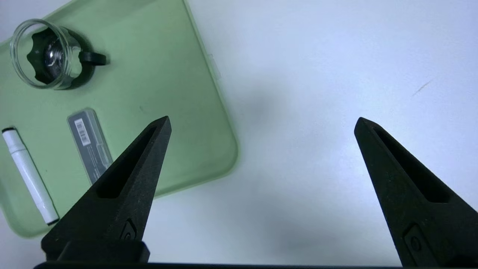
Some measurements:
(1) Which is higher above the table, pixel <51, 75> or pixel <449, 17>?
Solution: pixel <51, 75>
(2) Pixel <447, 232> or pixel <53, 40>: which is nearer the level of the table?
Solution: pixel <53, 40>
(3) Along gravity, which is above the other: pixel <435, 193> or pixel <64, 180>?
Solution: pixel <435, 193>
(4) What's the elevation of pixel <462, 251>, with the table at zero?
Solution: approximately 22 cm
